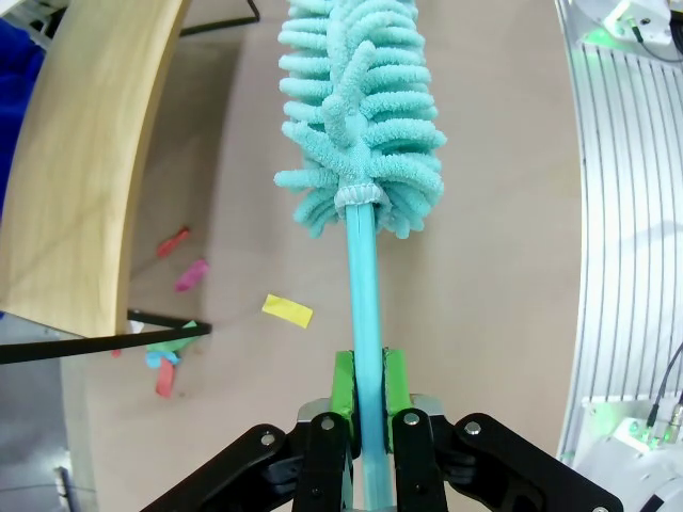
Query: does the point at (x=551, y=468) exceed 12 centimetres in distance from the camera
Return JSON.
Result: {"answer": false}
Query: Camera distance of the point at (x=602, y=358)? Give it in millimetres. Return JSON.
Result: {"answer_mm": 472}
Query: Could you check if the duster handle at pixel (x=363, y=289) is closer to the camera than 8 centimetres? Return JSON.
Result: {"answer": false}
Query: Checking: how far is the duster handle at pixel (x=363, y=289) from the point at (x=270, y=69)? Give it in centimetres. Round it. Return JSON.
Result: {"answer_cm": 40}
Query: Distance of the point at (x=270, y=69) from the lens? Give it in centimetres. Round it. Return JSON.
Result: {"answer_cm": 43}
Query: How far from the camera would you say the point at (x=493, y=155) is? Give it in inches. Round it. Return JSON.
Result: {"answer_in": 15}
